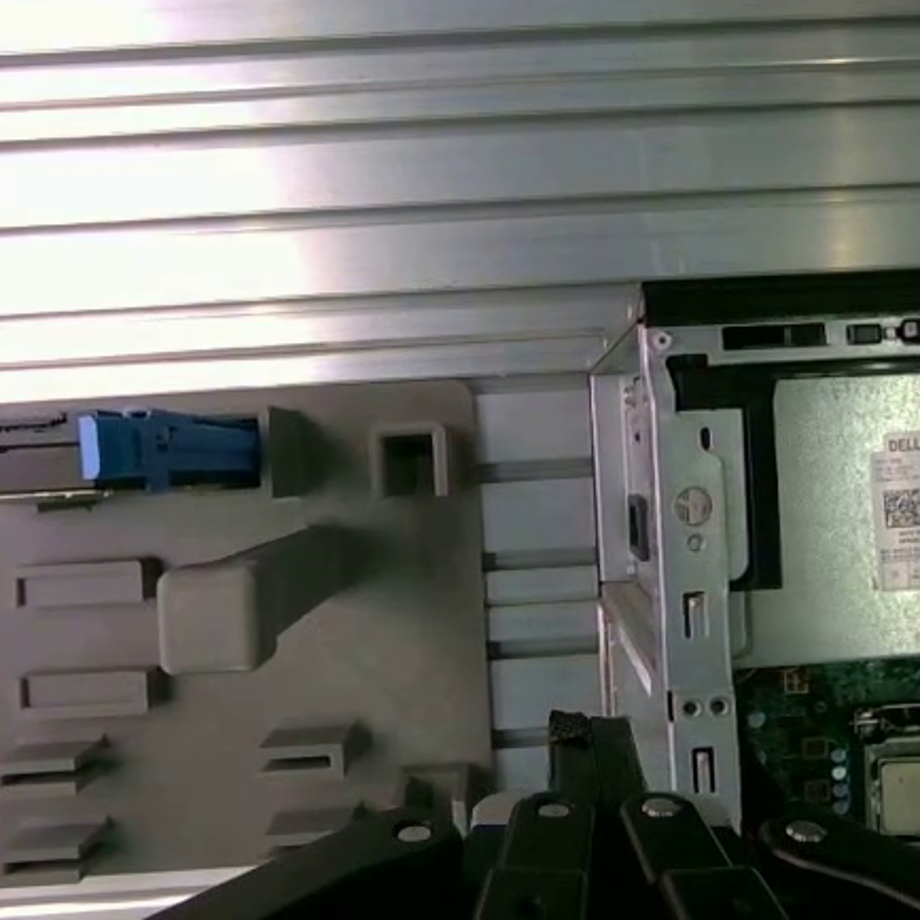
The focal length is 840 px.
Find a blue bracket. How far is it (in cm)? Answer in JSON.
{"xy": [128, 448], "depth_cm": 22.3}
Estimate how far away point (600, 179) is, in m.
0.385
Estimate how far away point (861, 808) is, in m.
0.354
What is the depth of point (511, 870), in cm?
9.3
